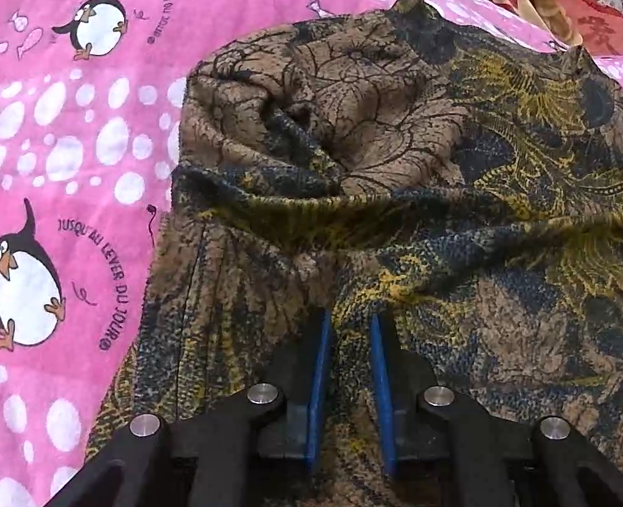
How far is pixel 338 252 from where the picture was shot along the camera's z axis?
0.413 feet

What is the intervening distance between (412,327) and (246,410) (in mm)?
61

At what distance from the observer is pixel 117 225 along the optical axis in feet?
0.422

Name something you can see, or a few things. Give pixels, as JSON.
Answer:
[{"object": "pink penguin blanket", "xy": [12, 157]}]

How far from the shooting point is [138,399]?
0.288 feet

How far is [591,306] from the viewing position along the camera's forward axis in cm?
12.0

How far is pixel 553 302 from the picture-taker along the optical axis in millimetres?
120

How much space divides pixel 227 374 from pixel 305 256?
46 millimetres

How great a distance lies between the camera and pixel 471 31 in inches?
7.06

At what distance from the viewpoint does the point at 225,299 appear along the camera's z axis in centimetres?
10.5

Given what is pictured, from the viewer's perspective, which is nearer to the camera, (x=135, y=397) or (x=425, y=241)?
(x=135, y=397)

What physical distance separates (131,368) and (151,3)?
17.0cm

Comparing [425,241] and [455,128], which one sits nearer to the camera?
[425,241]

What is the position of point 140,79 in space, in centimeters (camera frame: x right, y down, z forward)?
(-8.0, -7.6, 14.7)

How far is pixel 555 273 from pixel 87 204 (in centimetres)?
18.5

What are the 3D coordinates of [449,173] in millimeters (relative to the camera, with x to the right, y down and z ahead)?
(58, -33, 150)

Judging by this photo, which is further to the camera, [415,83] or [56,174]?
[415,83]

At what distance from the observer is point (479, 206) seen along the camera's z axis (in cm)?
13.3
